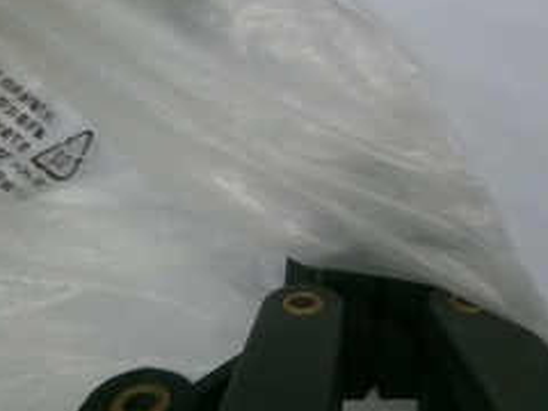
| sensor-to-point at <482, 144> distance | 120 mm |
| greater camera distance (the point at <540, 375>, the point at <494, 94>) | The point at <494, 94> |
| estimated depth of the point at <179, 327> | 95 mm |
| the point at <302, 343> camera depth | 66 mm |
